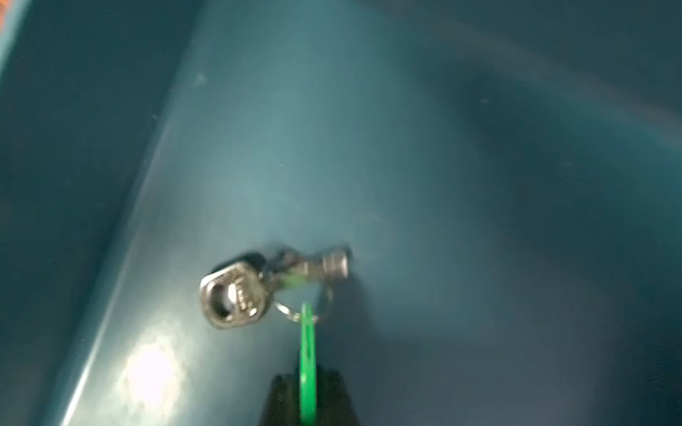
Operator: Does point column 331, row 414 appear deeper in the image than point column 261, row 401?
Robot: nope
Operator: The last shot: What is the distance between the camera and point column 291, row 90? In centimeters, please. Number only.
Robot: 10.7
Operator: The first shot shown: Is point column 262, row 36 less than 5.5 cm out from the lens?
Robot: nope
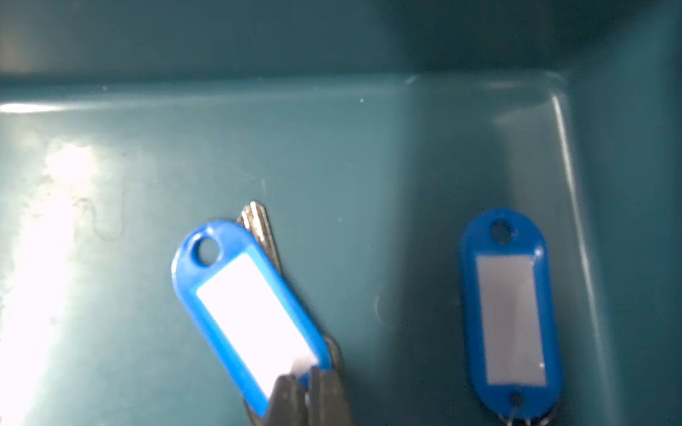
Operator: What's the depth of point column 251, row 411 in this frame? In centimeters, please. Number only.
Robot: 10.2
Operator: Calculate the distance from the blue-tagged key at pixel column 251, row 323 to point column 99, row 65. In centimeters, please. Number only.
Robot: 6.5
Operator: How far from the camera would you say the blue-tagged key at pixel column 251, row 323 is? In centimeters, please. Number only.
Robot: 10.0
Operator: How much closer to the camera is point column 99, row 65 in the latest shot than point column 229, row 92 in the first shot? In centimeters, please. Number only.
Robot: 2.1
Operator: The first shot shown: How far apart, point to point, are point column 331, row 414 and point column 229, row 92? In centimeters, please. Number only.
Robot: 7.3
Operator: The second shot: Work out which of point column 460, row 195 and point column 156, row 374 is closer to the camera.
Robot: point column 156, row 374
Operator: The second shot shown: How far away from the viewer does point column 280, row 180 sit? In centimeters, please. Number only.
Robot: 11.0
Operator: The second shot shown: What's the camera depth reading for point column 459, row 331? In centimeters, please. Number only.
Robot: 12.0
